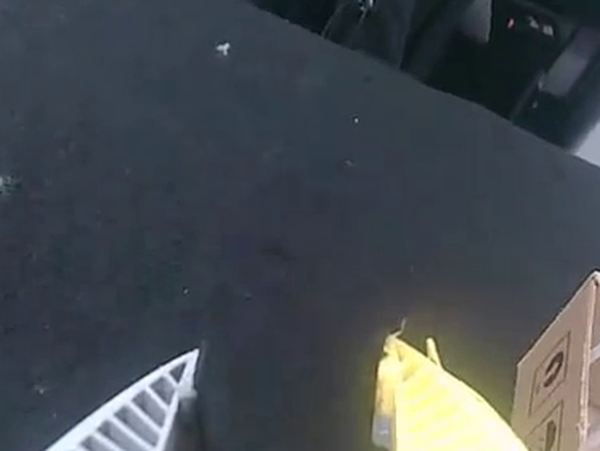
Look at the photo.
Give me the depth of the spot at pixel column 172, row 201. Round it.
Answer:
11 in
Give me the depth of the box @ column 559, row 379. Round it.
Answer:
9 in
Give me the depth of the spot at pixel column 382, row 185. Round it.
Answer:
13 in
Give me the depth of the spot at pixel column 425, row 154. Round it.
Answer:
14 in
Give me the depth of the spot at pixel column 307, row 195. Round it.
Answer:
12 in
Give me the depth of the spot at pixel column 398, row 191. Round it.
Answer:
13 in
